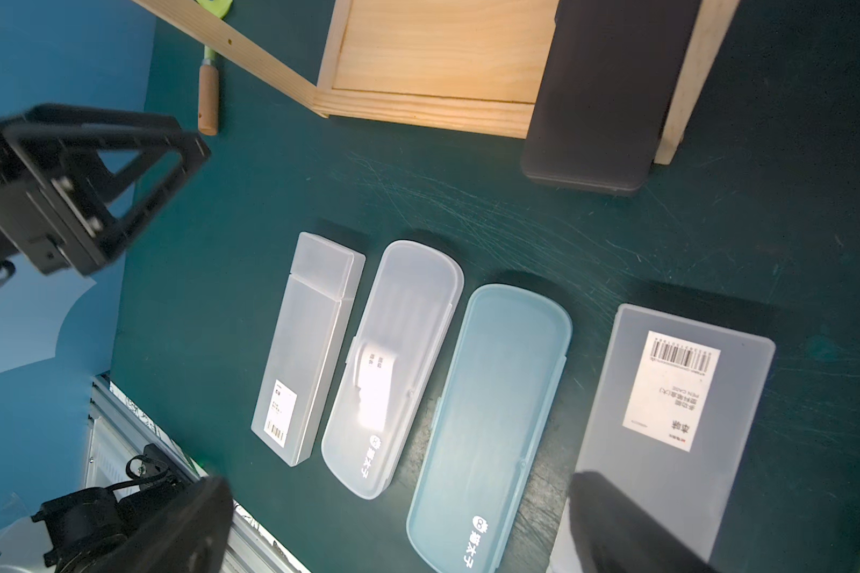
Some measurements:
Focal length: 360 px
Advance the TCP 600 millimetres along its approach direction: would it remain short of the frosted barcode case at (324, 276)?
=> no
L/R offset to the frosted barcode case at (324, 276) from the tips? Roughly is fine.
=> left: 67 millimetres
